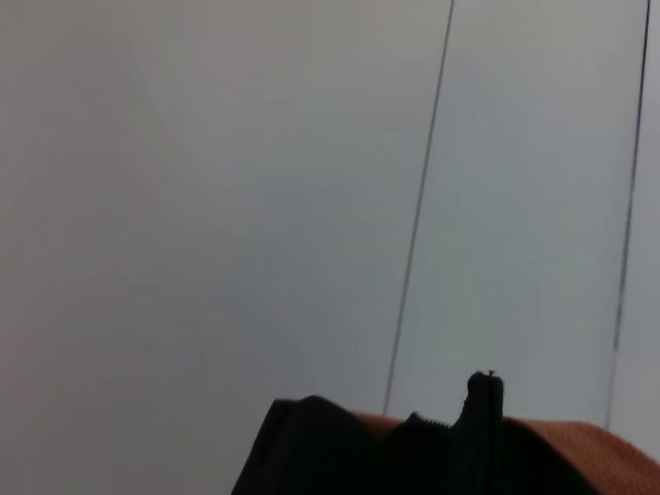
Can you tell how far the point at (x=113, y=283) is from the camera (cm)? 41.2 centimeters or so.
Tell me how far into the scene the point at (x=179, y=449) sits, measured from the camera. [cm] It's 43.2 centimeters away.
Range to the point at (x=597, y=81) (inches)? Around 32.8 inches.
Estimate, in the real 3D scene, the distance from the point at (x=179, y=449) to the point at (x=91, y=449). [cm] It's about 6.0 centimeters.
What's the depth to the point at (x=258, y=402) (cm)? Roughly 47.2 centimeters.
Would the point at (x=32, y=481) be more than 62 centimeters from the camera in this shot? no
